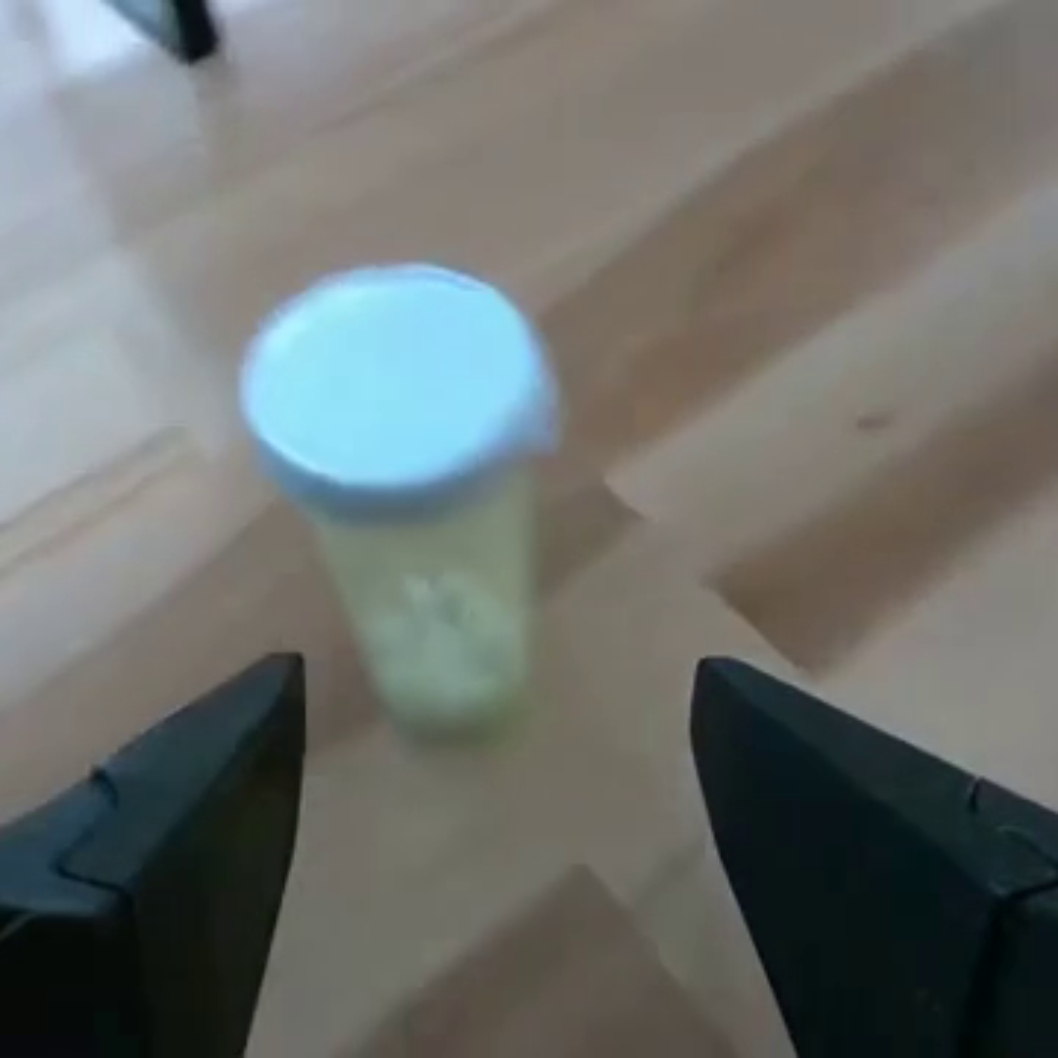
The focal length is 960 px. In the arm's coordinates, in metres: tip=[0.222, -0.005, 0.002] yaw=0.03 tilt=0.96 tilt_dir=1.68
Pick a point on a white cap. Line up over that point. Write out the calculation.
White cap: at (401, 398)
Where the gripper would land: (517, 703)
Gap right in the image ≈ -0.008 m
Gap up in the image ≈ 0.010 m
Image right, in the arm's axes = (cos(yaw), sin(yaw)) = (cos(0.03), sin(0.03)) = (1.000, 0.030)
Image up, in the arm's axes = (-sin(yaw), cos(yaw)) = (-0.030, 1.000)
Move = gap right × image right + gap up × image up = -0.008 × (1.000, 0.030) + 0.010 × (-0.030, 1.000) = (-0.008, 0.010) m
New position = tip + move = (0.222, -0.005) + (-0.008, 0.010) = (0.214, 0.005) m
Distance to move = √((-0.008)² + 0.010²) = 0.013 m
Lined up to begin with (within 0.02 m)? 0.013 < 0.02, so yes
